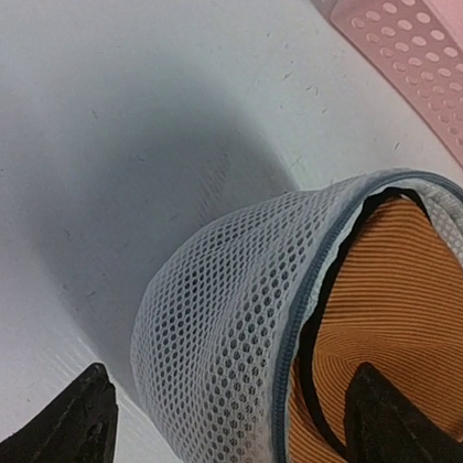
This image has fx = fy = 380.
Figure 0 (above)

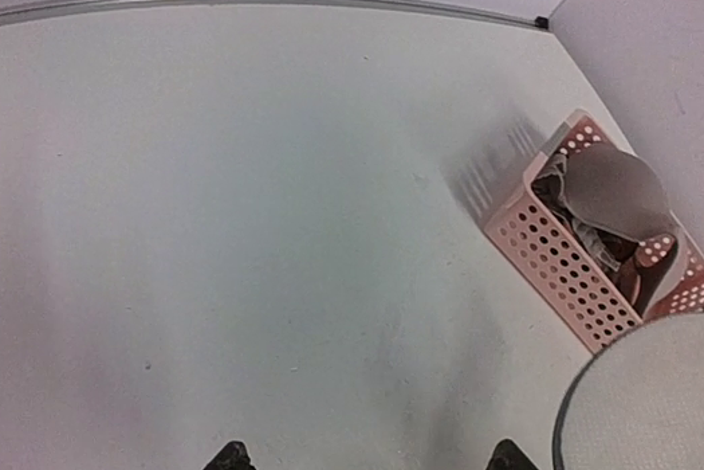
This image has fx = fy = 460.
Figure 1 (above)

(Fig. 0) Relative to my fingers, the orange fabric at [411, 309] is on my right.
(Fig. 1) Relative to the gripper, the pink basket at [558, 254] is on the right.
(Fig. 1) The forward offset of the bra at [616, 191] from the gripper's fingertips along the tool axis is 33.6 cm.
